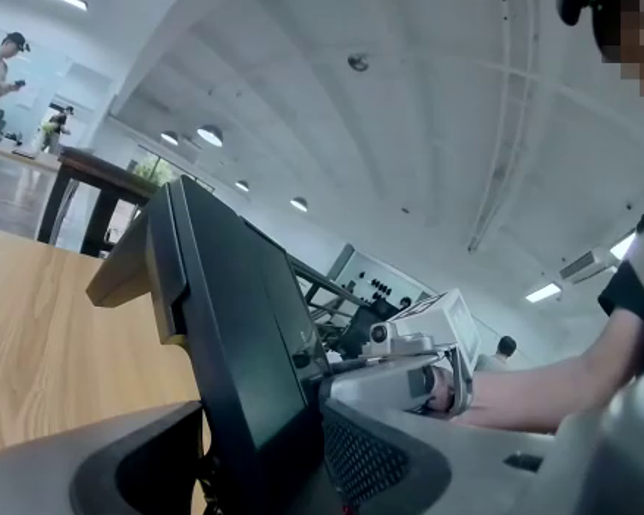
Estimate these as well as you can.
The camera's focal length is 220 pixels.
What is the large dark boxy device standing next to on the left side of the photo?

It is next to a light wooden surface.

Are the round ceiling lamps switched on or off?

Switched on

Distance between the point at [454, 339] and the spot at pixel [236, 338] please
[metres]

0.18 metres.

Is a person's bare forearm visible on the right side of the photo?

Yes, a bare forearm reaches in from the right.

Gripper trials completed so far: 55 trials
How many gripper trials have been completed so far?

55 trials

